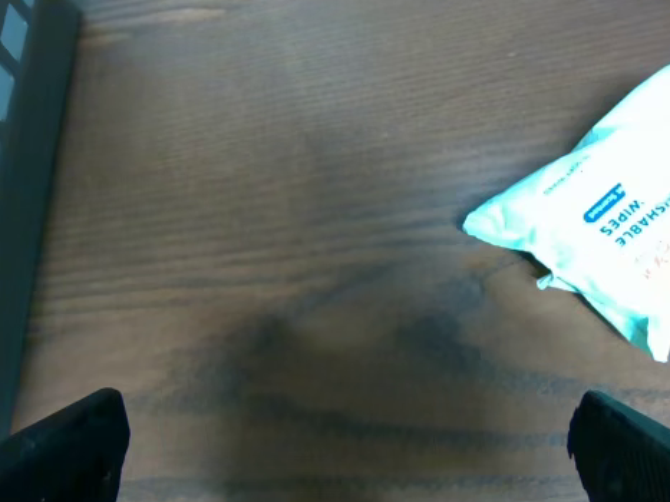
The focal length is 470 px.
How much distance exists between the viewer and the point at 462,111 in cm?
22.4

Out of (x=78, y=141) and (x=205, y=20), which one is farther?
(x=205, y=20)

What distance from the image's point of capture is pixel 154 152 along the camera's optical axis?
0.806 feet

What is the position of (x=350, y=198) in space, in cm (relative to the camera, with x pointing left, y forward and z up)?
(-0.7, 21.6, 2.4)

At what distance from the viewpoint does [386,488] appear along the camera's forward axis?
16.7 centimetres

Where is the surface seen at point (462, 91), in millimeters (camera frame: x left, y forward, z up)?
(-63, 229, 79)

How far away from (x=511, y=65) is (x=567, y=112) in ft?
0.126

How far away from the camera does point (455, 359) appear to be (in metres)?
0.181

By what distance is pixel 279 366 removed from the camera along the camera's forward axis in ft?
0.628

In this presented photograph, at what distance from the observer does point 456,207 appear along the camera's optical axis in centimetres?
20.5

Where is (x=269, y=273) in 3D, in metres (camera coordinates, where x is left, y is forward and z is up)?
(0.029, 0.208, -0.010)

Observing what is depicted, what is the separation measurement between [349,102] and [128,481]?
0.645ft

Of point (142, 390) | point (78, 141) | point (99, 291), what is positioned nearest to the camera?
point (142, 390)

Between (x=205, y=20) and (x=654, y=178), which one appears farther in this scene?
(x=205, y=20)

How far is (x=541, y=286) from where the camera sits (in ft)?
0.606

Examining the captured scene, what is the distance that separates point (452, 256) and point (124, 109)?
19.7 centimetres

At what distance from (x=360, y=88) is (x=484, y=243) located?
0.342 feet

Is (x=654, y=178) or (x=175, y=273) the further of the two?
(x=175, y=273)

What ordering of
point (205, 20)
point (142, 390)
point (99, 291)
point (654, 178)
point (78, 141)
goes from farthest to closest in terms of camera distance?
point (205, 20), point (78, 141), point (99, 291), point (142, 390), point (654, 178)

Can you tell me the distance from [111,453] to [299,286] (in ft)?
0.384

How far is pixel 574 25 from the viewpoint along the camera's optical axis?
234 millimetres

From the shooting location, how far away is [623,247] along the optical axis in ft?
0.503

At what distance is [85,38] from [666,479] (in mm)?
346
